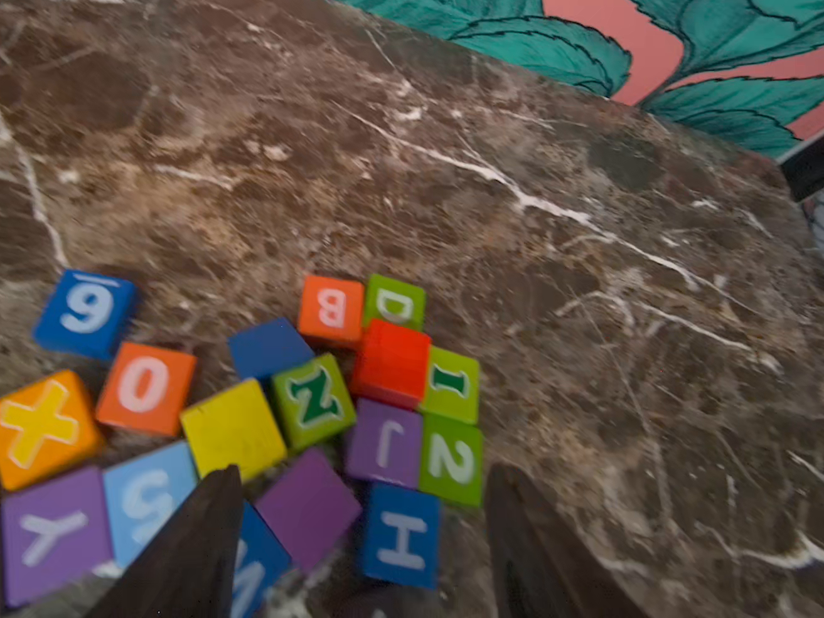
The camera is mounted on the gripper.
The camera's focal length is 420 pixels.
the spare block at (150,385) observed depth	0.168 meters
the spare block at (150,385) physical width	0.031 meters
